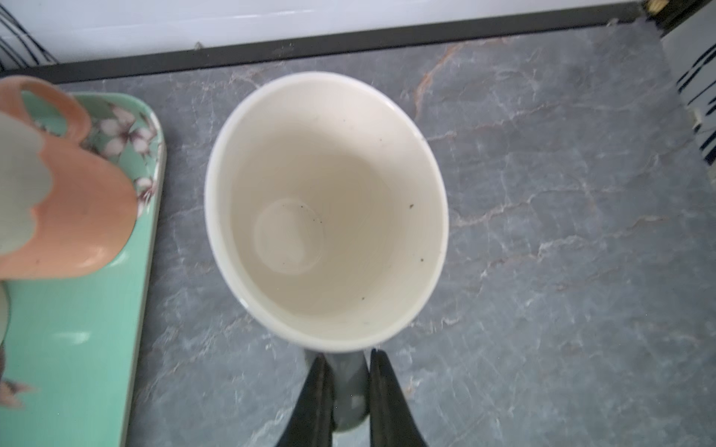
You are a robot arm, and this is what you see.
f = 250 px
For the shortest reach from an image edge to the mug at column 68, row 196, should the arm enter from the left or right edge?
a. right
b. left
b

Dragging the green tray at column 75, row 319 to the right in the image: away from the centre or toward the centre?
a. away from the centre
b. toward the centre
b

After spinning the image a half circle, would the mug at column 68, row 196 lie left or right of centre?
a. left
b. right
b

